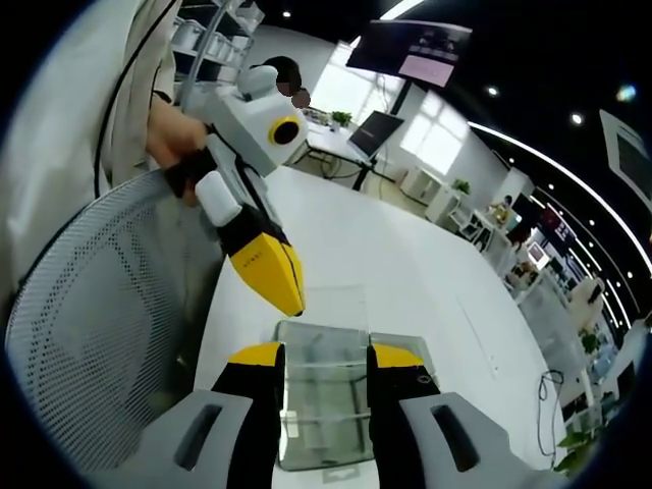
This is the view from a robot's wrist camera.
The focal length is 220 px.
The actual distance between the spot at pixel (459,132) and the spot at pixel (349,432) is close to 230.9 inches.
The z-distance from the camera to the spot at pixel (450,301) is 19.0 inches.
The camera's distance to the spot at pixel (410,344) comes out to 11.3 inches.
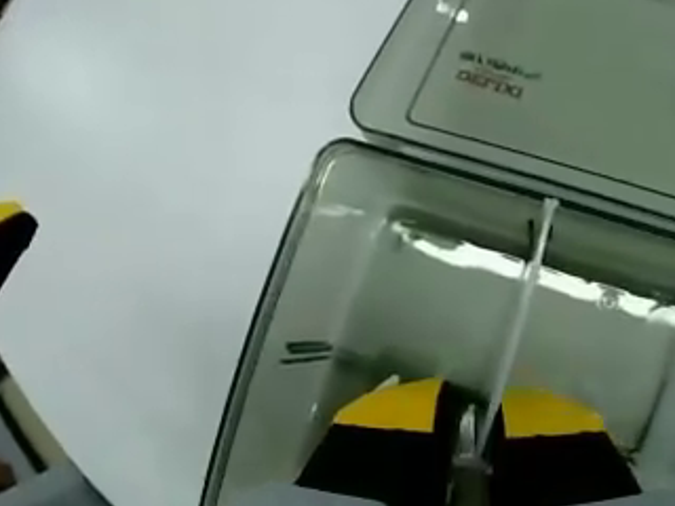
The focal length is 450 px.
The actual distance between the spot at pixel (161,277) and the spot at pixel (260,313) is close to 3.8 inches.
The z-distance from the camera to the spot at pixel (300,154) is 6.5 inches.
The camera's distance to the spot at pixel (408,30) comes out to 4.6 inches.
